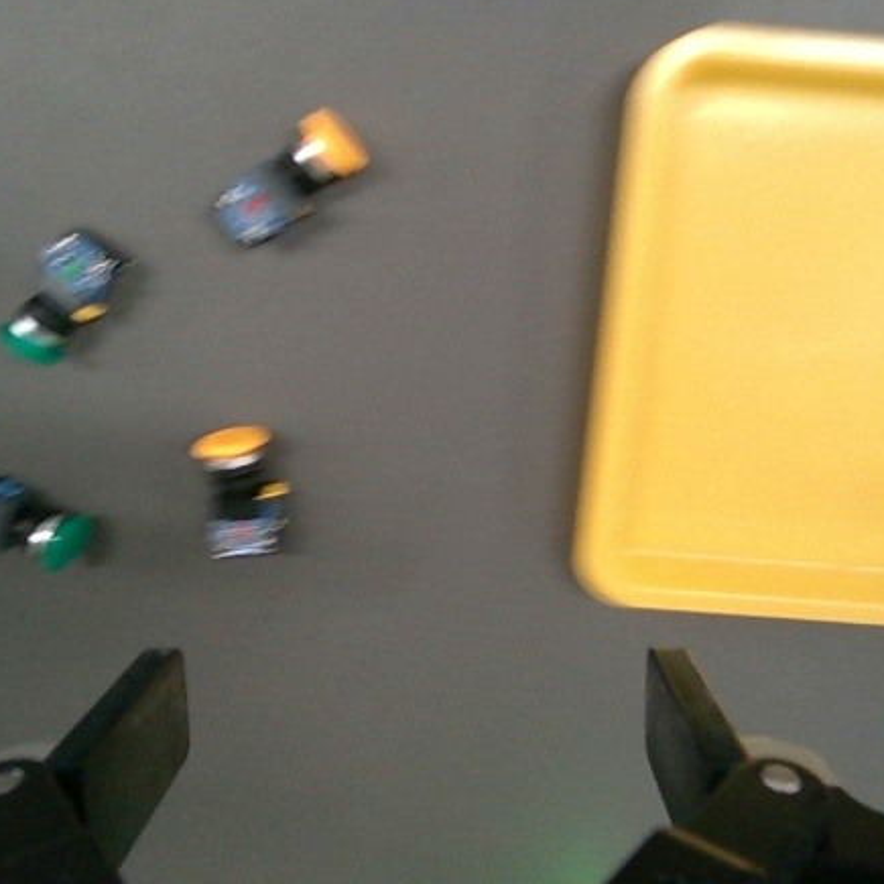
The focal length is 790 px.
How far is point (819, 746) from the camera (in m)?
0.539
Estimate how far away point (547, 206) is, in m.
0.455
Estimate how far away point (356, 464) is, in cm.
49.9
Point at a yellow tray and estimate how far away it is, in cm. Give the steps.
Location: (846, 320)
Opposite edges: (817, 618), (867, 38)
Size in the image = √((867 − 817)² + (618 − 38)²) = 582 px
True size ≈ 33.4 cm
Distance from the camera = focal length × true size ÷ size in the image = 790 × 33.4 ÷ 582 = 45.3 cm
